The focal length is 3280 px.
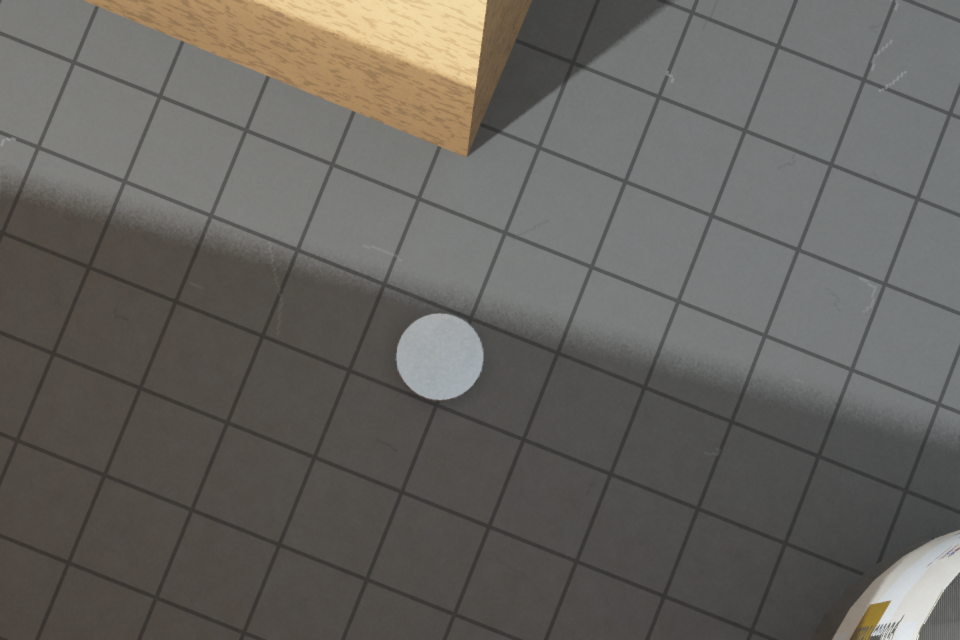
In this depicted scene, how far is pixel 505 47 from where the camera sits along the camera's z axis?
690mm

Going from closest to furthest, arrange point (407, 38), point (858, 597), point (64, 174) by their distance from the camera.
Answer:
point (407, 38) → point (858, 597) → point (64, 174)

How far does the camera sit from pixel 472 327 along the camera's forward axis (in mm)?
712

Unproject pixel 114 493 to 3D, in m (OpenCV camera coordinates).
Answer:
(-0.079, 0.037, 0.708)

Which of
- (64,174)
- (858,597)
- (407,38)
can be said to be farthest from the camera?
(64,174)

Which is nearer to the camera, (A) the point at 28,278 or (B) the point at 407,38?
(B) the point at 407,38

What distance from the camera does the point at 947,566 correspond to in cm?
57.5

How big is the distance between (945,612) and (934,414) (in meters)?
0.18

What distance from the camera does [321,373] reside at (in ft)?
2.33

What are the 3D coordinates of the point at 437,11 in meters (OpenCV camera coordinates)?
(-0.008, -0.055, 0.582)

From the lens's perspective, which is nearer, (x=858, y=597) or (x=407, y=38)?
(x=407, y=38)

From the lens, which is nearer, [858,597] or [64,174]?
[858,597]

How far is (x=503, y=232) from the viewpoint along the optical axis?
2.350ft

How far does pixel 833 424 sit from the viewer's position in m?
0.71

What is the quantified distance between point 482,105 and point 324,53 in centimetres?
4.3

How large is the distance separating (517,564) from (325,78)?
11.3 centimetres

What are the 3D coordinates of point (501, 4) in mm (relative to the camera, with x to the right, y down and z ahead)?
(4, -58, 607)

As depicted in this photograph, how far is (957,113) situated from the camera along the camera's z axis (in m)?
0.72

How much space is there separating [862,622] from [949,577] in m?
0.08

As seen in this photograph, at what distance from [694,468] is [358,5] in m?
0.16

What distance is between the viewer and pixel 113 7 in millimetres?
713

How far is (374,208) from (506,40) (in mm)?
56

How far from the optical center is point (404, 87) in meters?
0.67
